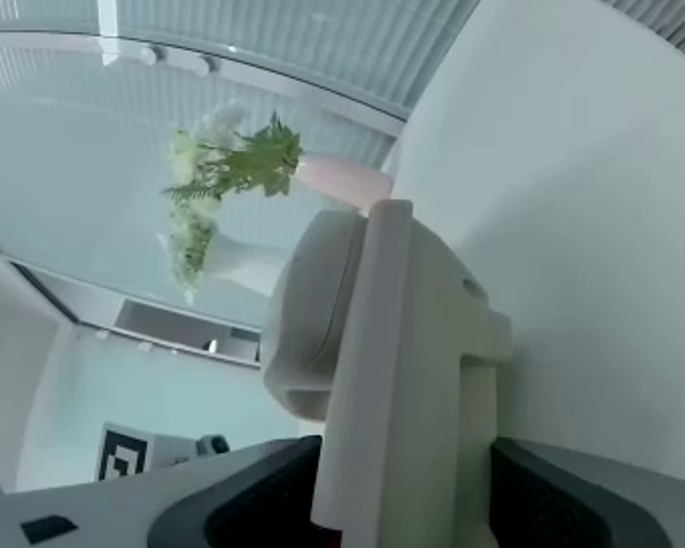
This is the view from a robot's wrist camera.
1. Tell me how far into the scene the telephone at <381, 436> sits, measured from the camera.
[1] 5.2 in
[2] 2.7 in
[2] 2.7 in
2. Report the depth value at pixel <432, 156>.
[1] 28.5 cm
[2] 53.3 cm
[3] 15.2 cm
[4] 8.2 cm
[1] 28.5 cm
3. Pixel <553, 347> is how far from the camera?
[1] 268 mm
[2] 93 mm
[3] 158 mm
[2] 93 mm
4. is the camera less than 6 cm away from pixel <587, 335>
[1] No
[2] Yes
[1] No
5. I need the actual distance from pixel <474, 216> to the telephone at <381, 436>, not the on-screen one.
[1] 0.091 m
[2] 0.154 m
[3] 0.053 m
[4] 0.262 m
[2] 0.154 m
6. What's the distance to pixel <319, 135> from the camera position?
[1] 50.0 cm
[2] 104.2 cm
[1] 50.0 cm
